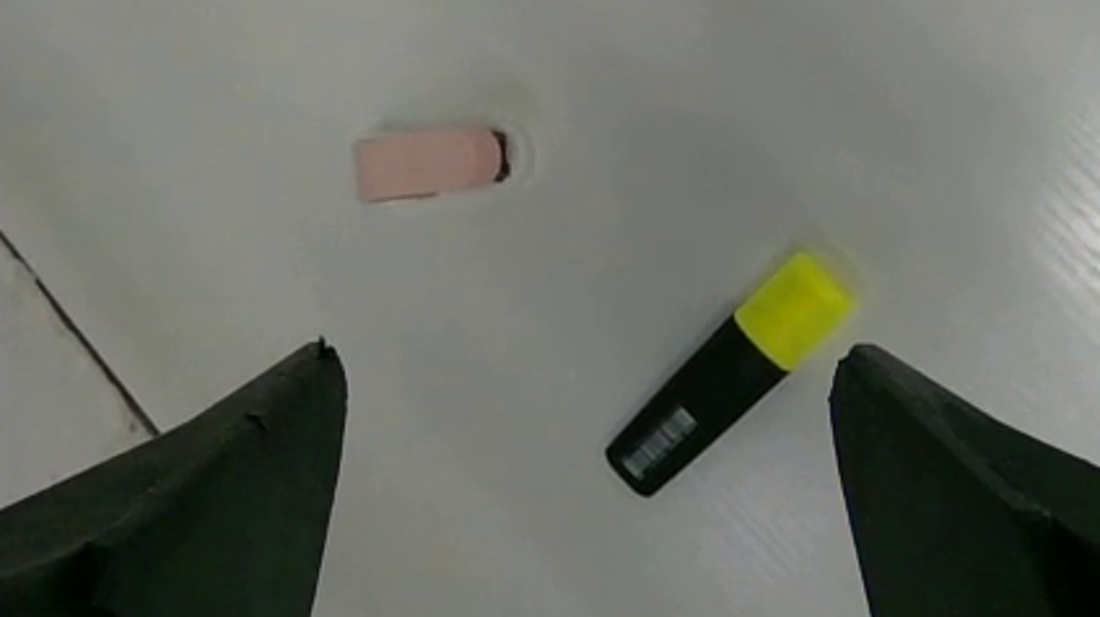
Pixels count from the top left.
What's the minimum gripper opening that fits around the yellow highlighter? Around 0.026 metres
What's the span of the yellow highlighter along its longest direction? Around 0.104 metres
